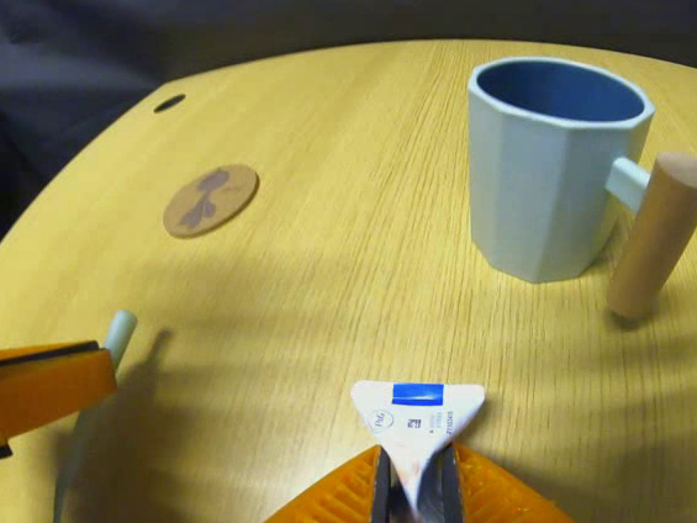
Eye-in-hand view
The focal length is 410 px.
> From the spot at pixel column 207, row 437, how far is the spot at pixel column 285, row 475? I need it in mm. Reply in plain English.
Taking depth into account, the spot at pixel column 207, row 437 and the spot at pixel column 285, row 475 are 51 mm apart.
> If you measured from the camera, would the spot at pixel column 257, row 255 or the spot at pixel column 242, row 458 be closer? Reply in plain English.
For the spot at pixel column 257, row 255 versus the spot at pixel column 242, row 458, closer to the camera is the spot at pixel column 242, row 458.
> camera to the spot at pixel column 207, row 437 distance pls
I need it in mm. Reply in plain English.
The spot at pixel column 207, row 437 sits 179 mm from the camera.
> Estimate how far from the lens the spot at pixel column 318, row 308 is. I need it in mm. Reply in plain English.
Seen from the camera, the spot at pixel column 318, row 308 lies at a depth of 214 mm.
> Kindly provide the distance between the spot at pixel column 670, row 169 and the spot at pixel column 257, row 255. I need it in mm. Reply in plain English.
The spot at pixel column 670, row 169 and the spot at pixel column 257, row 255 sit about 229 mm from each other.
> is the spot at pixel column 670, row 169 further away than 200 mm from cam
no
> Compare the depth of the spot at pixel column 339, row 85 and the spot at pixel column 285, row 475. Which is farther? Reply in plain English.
Between the spot at pixel column 339, row 85 and the spot at pixel column 285, row 475, the greater distance from the camera belongs to the spot at pixel column 339, row 85.
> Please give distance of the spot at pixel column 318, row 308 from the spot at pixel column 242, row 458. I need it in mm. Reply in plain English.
The distance from the spot at pixel column 318, row 308 to the spot at pixel column 242, row 458 is 99 mm.
